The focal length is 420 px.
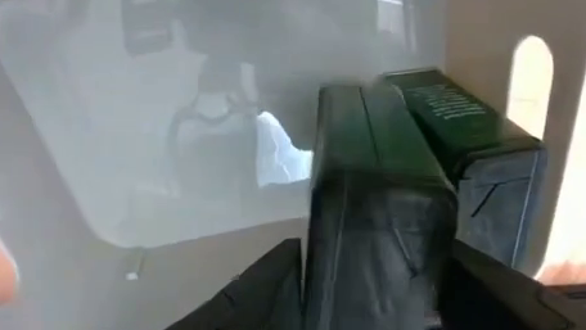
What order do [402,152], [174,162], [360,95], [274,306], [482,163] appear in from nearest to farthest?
1. [274,306]
2. [402,152]
3. [482,163]
4. [360,95]
5. [174,162]

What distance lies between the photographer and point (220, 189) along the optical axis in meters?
0.210

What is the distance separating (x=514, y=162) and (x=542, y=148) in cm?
1.0

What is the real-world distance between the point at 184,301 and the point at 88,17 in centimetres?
13.8

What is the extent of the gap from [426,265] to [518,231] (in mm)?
63

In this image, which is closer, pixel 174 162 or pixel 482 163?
pixel 482 163

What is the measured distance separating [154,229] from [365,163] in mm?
157

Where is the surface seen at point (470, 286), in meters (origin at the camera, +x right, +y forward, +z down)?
(0.035, 0.079, 0.024)

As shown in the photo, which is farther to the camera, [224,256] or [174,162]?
[224,256]

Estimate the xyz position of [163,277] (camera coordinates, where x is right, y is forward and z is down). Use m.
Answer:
(-0.067, 0.221, 0.059)

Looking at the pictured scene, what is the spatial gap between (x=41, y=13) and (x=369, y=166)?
5.75 inches

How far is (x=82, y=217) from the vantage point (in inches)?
8.25

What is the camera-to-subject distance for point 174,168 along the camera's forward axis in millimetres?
202

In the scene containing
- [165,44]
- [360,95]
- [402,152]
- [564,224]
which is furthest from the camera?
[564,224]

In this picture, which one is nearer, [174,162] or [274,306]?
[274,306]

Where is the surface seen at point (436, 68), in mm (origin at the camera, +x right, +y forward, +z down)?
(66, 191, -44)

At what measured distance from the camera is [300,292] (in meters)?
0.097

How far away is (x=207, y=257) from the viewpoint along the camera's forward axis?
22.2 cm

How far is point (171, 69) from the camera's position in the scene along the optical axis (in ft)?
0.591

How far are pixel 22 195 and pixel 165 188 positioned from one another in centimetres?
6.3

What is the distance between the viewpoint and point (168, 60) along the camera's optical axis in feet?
0.585

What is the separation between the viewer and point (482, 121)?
0.448ft

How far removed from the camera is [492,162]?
4.68 inches
